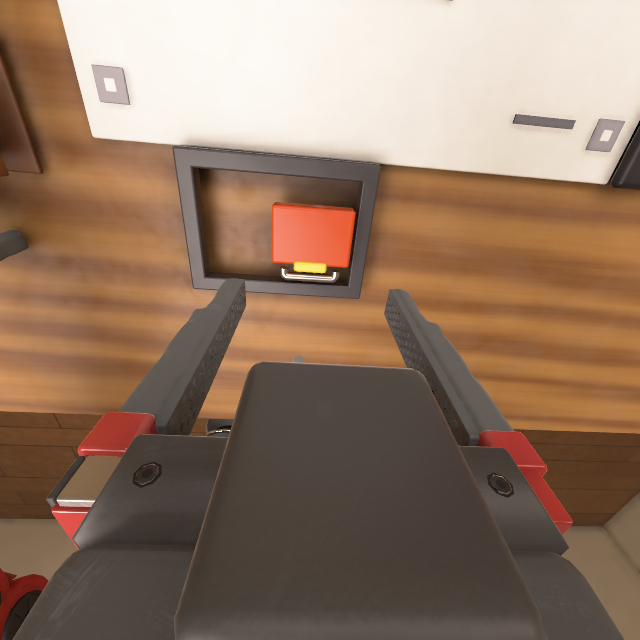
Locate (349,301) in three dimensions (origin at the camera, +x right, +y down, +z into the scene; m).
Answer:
(0.032, -0.020, 0.319)

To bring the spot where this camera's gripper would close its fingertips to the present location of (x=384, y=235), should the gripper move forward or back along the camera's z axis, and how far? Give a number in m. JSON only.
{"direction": "forward", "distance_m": 0.116}

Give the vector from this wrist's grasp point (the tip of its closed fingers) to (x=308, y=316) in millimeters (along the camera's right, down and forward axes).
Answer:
(-11, 9, 159)

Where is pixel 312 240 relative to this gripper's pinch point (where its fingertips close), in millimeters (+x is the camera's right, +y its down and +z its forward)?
(-5, -55, 83)

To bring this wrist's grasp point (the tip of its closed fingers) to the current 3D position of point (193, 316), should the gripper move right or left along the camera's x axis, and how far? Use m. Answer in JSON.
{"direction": "left", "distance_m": 0.051}

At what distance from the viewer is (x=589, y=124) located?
0.236m

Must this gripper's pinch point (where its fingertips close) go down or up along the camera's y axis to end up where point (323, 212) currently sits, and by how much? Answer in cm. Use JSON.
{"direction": "up", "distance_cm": 7.5}

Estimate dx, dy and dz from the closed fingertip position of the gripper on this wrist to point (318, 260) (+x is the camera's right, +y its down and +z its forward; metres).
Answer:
(0.000, -0.040, 0.092)

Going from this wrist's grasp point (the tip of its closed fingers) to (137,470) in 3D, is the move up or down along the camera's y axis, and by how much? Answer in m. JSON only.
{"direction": "down", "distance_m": 0.041}

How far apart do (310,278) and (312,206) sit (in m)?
0.063

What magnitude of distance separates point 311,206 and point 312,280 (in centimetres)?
6.5

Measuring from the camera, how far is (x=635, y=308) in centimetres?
33.3

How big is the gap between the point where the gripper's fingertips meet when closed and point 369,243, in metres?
0.144

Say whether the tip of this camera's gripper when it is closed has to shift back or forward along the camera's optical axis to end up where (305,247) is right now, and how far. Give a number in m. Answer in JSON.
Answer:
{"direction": "forward", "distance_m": 0.086}

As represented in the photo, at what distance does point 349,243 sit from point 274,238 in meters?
0.065

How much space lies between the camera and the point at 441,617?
0.024 m

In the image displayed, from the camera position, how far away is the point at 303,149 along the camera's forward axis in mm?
240

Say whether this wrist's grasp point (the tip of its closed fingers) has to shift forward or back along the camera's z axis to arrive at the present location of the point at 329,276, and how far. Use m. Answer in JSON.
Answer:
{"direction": "forward", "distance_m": 0.104}

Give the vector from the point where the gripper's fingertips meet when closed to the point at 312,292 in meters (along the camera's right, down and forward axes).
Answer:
(-0.006, -0.014, 0.118)

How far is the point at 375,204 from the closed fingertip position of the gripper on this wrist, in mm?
148
